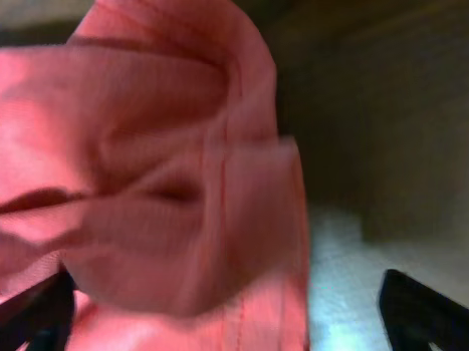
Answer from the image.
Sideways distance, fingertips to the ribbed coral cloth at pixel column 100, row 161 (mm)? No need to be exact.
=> 39 mm to the left.
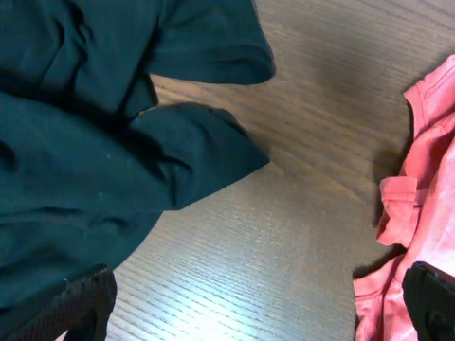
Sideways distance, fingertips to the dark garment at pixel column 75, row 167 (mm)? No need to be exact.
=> 146 mm to the left.
